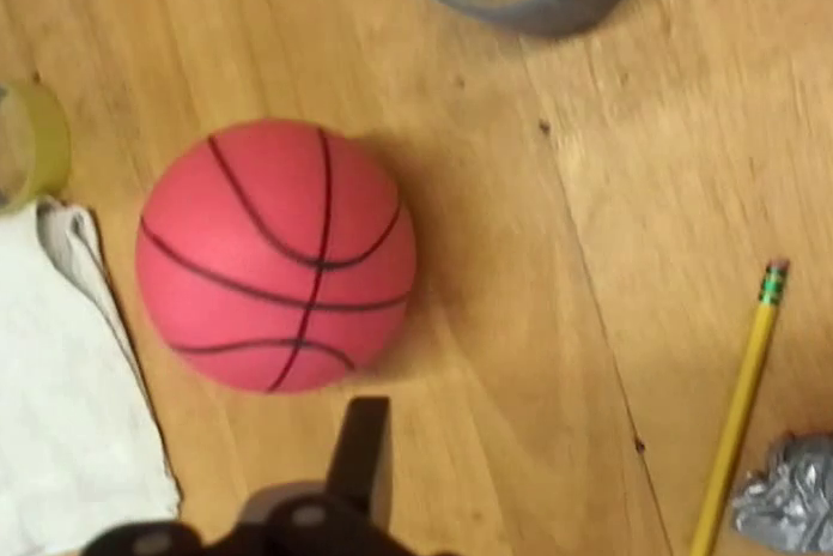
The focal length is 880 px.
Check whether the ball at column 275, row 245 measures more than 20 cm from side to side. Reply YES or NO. NO
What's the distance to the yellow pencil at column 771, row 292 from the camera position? It's 33.7 cm away.
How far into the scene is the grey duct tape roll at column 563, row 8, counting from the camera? Approximately 34.2 cm.
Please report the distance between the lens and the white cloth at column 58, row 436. Somewhere near 55.3 cm.
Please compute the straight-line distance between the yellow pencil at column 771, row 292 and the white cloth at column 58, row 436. 44.1 cm or so.
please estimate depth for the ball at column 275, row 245 About 32.7 cm.
